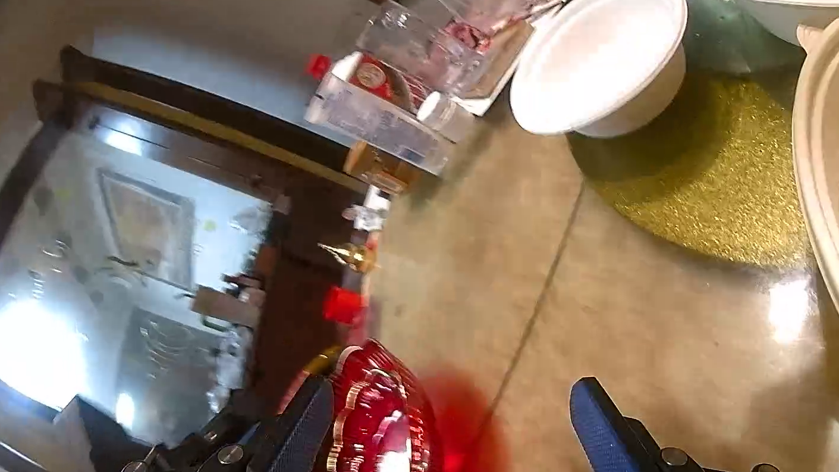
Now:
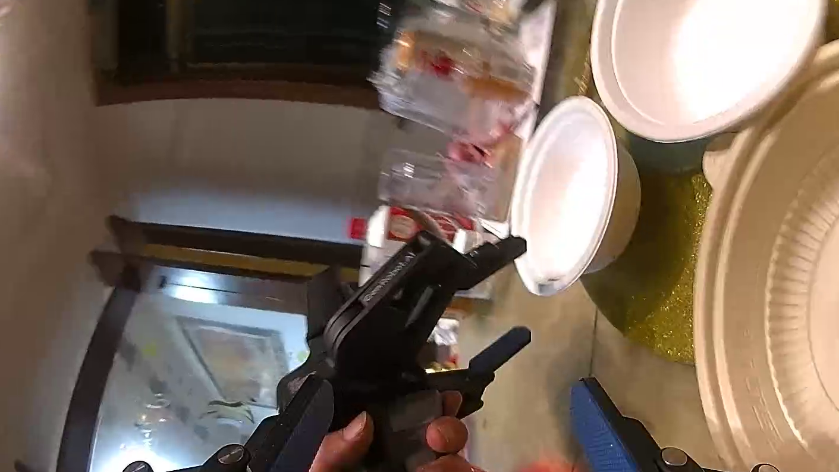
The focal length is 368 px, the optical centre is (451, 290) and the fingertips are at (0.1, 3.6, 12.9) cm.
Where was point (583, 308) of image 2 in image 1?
[562, 190]
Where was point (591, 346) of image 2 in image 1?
[563, 237]
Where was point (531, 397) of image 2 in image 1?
[464, 288]
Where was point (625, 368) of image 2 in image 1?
[608, 264]
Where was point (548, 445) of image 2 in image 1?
[477, 342]
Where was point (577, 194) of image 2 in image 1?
[601, 64]
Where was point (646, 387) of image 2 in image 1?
[632, 289]
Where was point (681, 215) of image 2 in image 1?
[719, 112]
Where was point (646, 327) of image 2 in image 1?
[654, 209]
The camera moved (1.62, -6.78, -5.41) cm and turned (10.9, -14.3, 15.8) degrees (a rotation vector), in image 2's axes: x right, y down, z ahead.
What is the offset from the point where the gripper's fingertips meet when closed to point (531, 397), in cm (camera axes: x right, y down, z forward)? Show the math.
In image 1: (464, 288)
Lens distortion: too large to triangulate
Depth by eye ≈ 36.6 cm
Right of the camera ≈ 8.4 cm
Down from the camera ≈ 11.2 cm
From the fingertips = (right, down, depth) - fingertips = (8.4, 11.2, 36.6) - (0.1, 3.6, 12.9) = (8.3, 7.6, 23.7) cm
Would closing now pinch that exact spot? no
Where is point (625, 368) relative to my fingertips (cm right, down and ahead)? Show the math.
In image 1: (608, 264)
Lens distortion: too large to triangulate
Depth by eye ≈ 23.8 cm
Right of the camera ≈ 12.5 cm
Down from the camera ≈ 5.6 cm
From the fingertips = (right, down, depth) - fingertips = (12.5, 5.6, 23.8) - (0.1, 3.6, 12.9) = (12.4, 2.0, 10.9) cm
Would closing now pinch that exact spot? no
